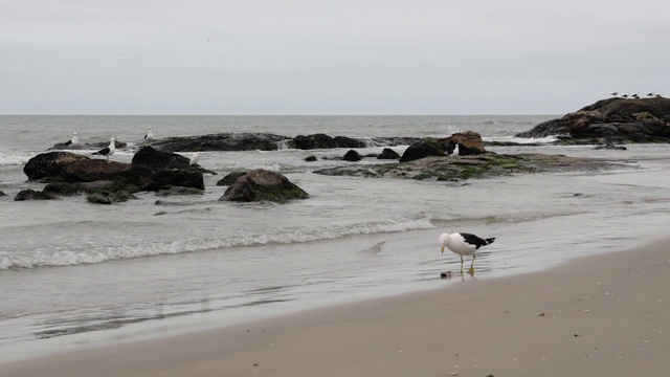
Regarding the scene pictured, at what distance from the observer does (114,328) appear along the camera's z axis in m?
7.62

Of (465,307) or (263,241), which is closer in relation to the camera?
(465,307)

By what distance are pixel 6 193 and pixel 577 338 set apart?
1848 cm

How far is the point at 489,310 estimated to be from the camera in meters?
7.59

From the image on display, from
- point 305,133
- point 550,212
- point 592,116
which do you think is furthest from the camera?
point 305,133

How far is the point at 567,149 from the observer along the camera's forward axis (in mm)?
44344

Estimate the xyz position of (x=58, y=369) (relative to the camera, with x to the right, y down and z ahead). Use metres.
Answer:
(-2.03, 1.32, 6.16)

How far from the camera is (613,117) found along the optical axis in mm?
55812

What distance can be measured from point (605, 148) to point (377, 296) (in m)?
37.3

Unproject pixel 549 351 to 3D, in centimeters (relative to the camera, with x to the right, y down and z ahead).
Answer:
(152, 116, 600)

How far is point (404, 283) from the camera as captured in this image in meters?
9.53

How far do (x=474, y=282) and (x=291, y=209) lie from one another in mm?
9115

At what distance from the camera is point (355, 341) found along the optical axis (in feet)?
21.8

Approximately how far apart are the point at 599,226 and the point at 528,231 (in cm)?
122

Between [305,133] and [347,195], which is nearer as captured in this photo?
[347,195]

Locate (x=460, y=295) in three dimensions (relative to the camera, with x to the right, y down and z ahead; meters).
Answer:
(1.25, 1.07, 8.42)

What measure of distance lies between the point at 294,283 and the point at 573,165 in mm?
21964

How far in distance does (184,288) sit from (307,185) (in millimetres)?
14051

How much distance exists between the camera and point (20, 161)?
36656mm

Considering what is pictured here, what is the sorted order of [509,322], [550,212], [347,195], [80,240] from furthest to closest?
[347,195] → [550,212] → [80,240] → [509,322]

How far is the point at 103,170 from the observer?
72.5 ft

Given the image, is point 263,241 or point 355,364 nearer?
point 355,364

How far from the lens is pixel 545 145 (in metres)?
49.7
